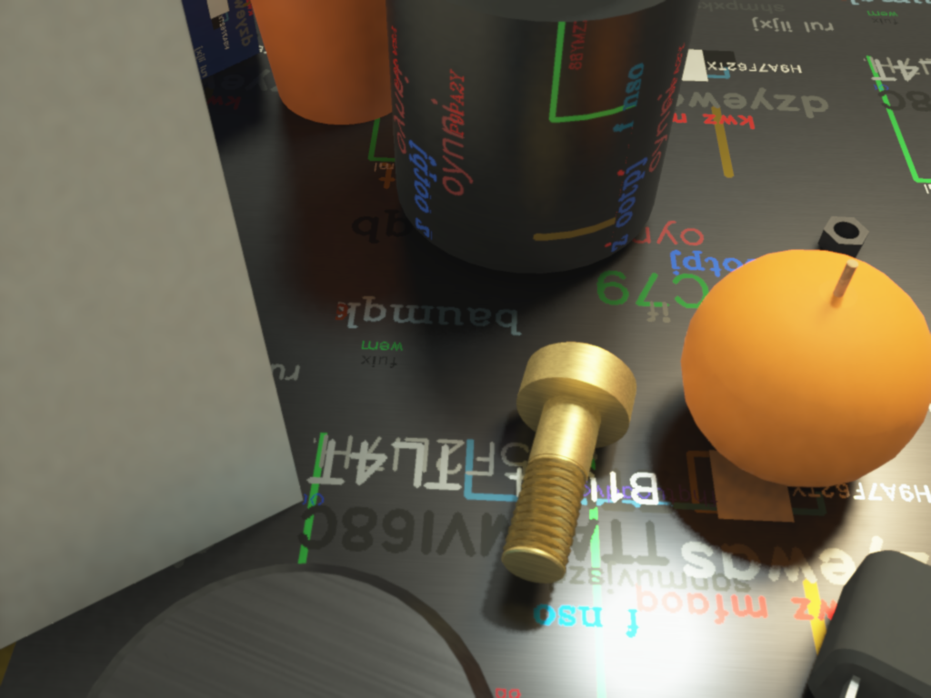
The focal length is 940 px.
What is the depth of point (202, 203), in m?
0.164
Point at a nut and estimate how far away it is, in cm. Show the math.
Pixel: (845, 231)
Endpoints: (825, 227), (863, 244)
Apparent span = sqrt((863 - 825)^2 + (244 - 227)^2) = 42 px
Real span: about 1.3 cm
Distance from the camera = focal length * real span / apparent span = 940 * 1.3 / 42 = 29.1 cm
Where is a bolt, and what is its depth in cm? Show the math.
Pixel: (562, 452)
Endpoints: (531, 580), (589, 344)
Apparent span = sqrt((589 - 531)^2 + (580 - 344)^2) = 243 px
Real span: about 6.2 cm
Distance from the camera = focal length * real span / apparent span = 940 * 6.2 / 243 = 24.0 cm
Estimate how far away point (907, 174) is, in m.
0.335
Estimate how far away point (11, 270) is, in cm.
15.3
